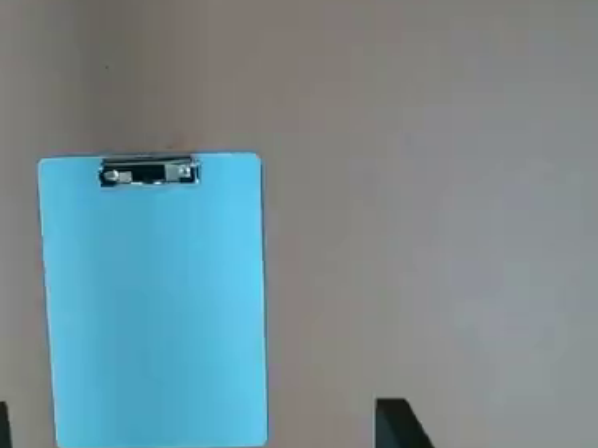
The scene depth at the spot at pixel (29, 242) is 23.7 in.
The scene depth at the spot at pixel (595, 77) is 24.9 in.
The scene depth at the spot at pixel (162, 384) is 25.2 in.
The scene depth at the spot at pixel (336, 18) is 23.6 in.
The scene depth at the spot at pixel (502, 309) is 26.1 in.
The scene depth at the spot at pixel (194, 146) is 23.8 in.
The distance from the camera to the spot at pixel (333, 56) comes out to 23.8 in.
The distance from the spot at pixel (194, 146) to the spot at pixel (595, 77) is 15.8 in.
